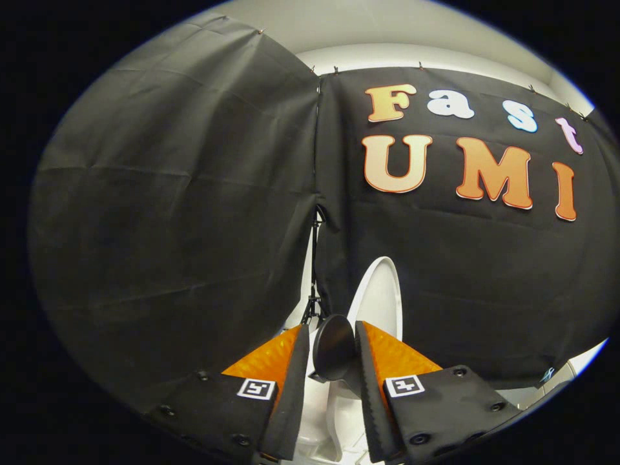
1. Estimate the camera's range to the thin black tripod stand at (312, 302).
126.2 cm
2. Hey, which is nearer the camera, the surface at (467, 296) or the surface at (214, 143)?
the surface at (214, 143)
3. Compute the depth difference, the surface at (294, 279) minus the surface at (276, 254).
15.1 cm
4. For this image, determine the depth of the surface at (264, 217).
88.6 cm
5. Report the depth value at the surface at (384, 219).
103.4 cm
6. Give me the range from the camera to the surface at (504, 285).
65.0 cm
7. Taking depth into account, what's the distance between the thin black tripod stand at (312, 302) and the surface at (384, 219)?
72.8 cm
